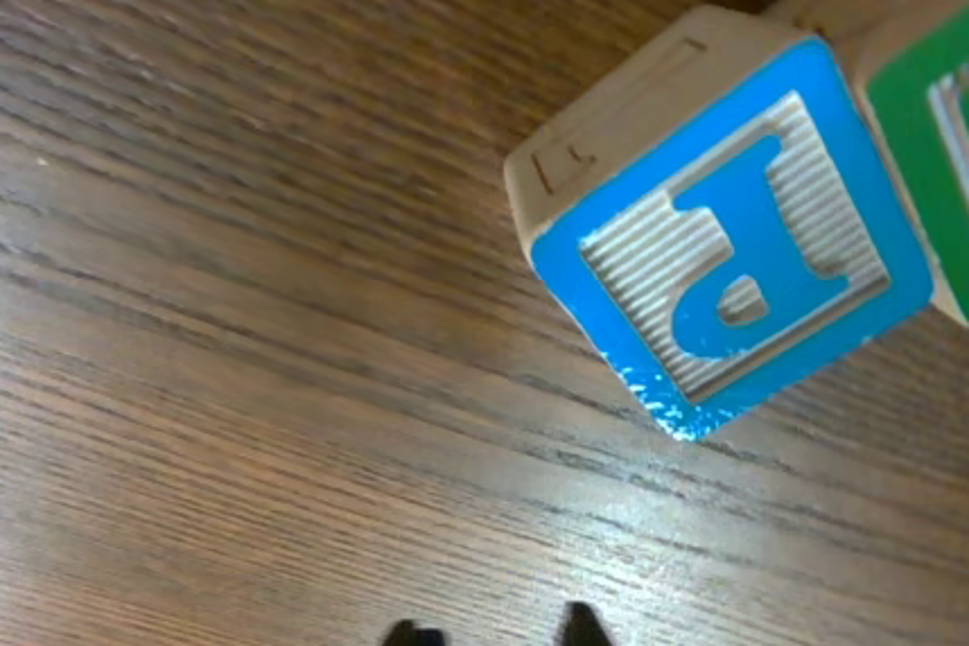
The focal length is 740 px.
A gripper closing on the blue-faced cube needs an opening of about 30 mm.
